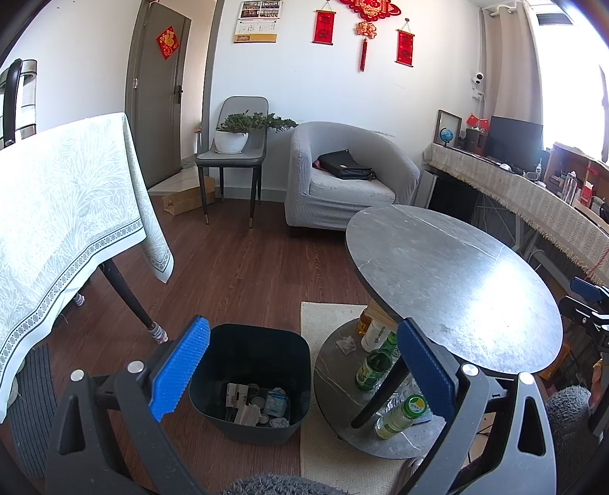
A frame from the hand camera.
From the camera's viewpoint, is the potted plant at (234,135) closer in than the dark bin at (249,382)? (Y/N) N
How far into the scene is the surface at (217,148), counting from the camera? 134.2 centimeters
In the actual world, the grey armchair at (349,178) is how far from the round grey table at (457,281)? 112.3 centimeters
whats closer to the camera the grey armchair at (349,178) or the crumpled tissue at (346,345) the crumpled tissue
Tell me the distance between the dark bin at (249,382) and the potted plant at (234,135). 127.8 centimeters
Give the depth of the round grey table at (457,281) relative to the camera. 29.6 centimeters
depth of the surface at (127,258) 103.4 centimeters
